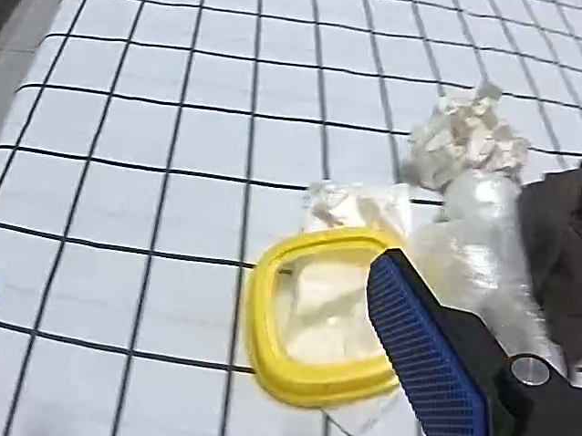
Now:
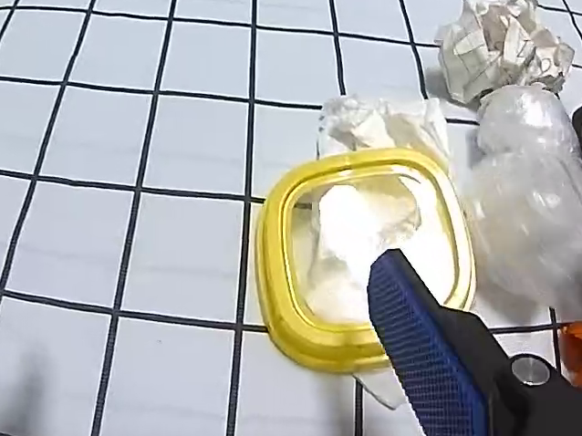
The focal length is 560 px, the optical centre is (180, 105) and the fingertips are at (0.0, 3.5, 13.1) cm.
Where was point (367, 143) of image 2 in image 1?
[342, 222]
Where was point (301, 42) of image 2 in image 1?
[293, 129]
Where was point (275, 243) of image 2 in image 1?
[262, 301]
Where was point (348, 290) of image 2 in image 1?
[320, 340]
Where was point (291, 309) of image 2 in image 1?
[273, 354]
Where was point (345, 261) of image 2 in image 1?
[318, 317]
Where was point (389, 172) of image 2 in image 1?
[357, 247]
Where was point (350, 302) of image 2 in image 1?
[322, 349]
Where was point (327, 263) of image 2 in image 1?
[304, 318]
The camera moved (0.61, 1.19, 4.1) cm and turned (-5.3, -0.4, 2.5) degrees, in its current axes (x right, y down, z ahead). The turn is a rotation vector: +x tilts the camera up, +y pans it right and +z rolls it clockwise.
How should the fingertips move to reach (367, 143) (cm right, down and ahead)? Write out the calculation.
In image 1: (342, 222)
Lens distortion: too large to triangulate
Estimated depth ≈ 19.6 cm
Right of the camera ≈ 6.8 cm
Down from the camera ≈ 1.4 cm
Offset = (right, down, depth) − fingertips = (6.8, 1.4, 19.6) − (0.0, 3.5, 13.1) = (6.8, -2.1, 6.5) cm
Between the fingers? no
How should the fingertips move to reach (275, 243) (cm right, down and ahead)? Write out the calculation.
In image 1: (262, 301)
Lens distortion: small
Without the rotation = (262, 301) rotated by (5.3, 0.4, -2.5) degrees = (271, 241)
Shift in x = 271 − 275 = -4 px, too small to triangulate
Estimated depth ≈ 16.3 cm
Right of the camera ≈ 2.9 cm
Down from the camera ≈ 4.2 cm
Offset = (right, down, depth) − fingertips = (2.9, 4.2, 16.3) − (0.0, 3.5, 13.1) = (2.9, 0.7, 3.2) cm
Between the fingers? no
